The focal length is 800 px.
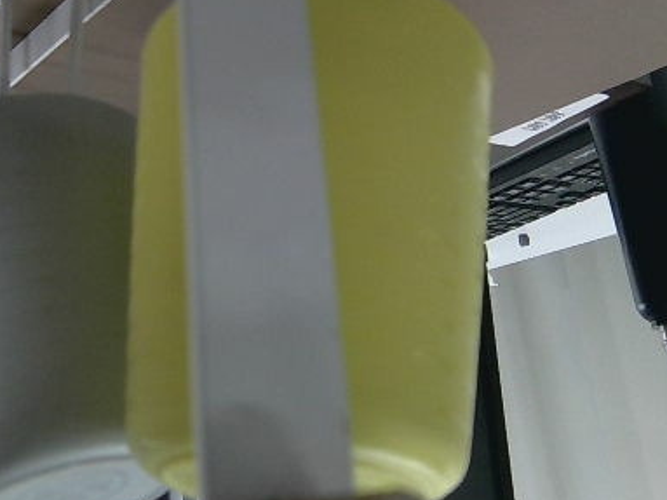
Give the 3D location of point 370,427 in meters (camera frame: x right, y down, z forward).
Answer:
(0.005, 0.024, 0.113)

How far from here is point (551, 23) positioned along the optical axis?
322mm

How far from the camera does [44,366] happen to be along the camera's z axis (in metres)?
0.15

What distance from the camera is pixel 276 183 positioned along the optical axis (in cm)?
8.8

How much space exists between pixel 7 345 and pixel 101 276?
22 mm

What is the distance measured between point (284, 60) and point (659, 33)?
295 mm

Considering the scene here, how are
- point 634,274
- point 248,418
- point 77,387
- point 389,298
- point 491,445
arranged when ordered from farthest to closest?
1. point 634,274
2. point 491,445
3. point 77,387
4. point 389,298
5. point 248,418

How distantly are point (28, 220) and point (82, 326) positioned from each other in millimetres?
26

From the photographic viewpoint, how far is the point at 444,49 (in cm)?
13.7

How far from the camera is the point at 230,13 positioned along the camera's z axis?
0.297ft

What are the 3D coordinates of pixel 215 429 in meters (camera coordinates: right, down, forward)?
(-0.011, 0.017, 0.075)

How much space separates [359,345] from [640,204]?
1.680 feet

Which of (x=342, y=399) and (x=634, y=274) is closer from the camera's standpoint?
(x=342, y=399)

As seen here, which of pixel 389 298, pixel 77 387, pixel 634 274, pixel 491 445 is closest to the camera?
pixel 389 298

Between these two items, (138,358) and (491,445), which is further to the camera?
(491,445)

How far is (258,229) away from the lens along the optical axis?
0.09 meters

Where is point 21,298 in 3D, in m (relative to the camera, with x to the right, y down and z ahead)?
(-0.062, 0.010, 0.157)

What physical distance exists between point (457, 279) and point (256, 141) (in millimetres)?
52

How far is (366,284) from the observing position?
0.12 m

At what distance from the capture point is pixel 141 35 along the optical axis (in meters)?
0.29

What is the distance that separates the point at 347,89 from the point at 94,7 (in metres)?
0.16

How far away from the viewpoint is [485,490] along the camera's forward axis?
0.48 metres

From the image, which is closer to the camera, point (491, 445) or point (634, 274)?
point (491, 445)
